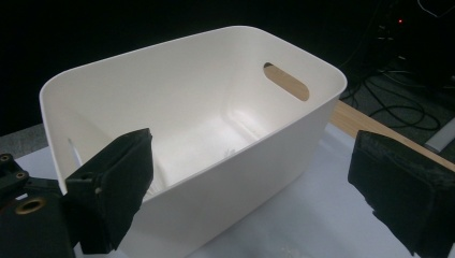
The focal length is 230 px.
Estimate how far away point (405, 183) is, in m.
0.07
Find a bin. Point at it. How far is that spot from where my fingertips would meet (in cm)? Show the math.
Where the fingertips would meet: at (245, 142), depth ~ 11.2 cm
Bin: at (188, 41), depth ~ 29.2 cm
Forward = object depth - fingertip depth = 29.2 - 11.2 = 18.0 cm
Right of the fingertips ~ -5.7 cm
Down from the fingertips ~ -11.6 cm
Total distance = sqrt(forward**2 + right**2 + down**2) = sqrt(18.0**2 + (-5.7)**2 + (-11.6)**2) = 22.2 cm
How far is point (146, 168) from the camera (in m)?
0.08
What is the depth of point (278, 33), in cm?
146.3
